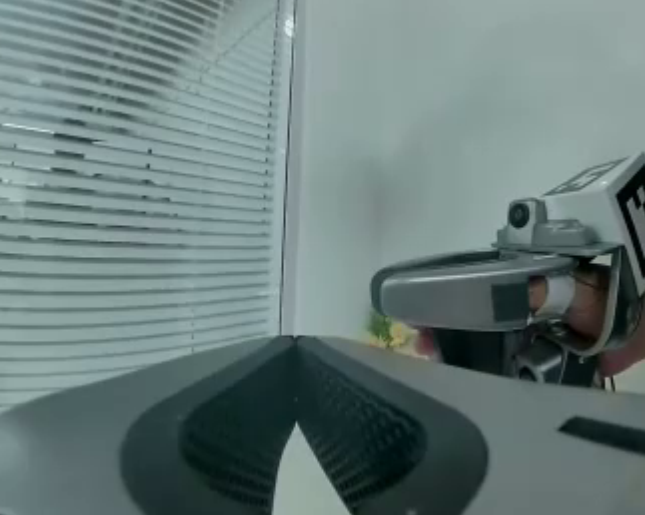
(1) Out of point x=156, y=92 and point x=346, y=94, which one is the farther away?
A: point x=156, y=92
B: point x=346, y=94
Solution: B
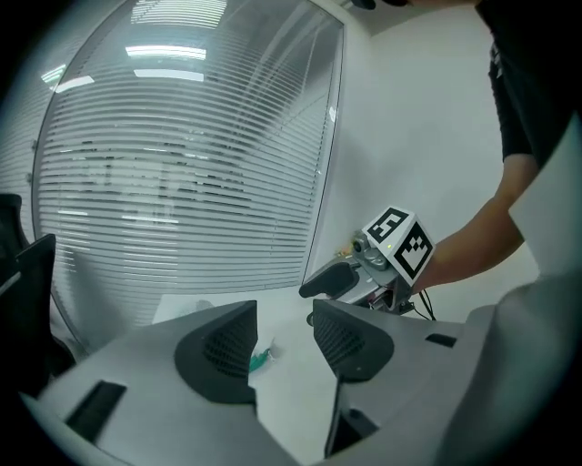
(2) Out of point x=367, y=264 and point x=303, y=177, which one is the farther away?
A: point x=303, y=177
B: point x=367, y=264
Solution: A
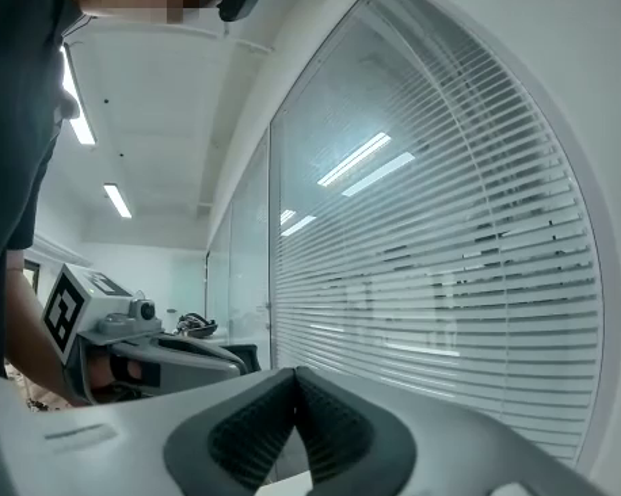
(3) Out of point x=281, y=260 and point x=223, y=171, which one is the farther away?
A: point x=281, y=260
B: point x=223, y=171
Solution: B
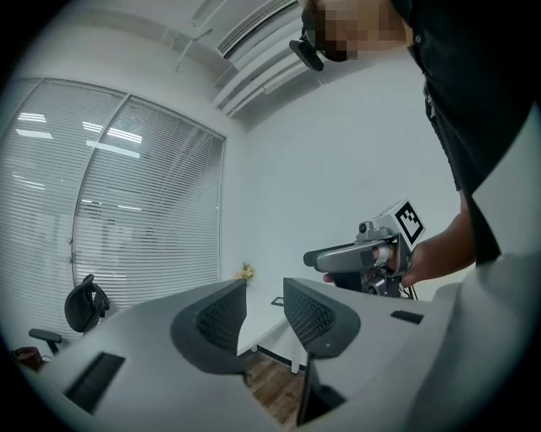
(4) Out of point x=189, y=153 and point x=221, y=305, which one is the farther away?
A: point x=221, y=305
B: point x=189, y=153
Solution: B
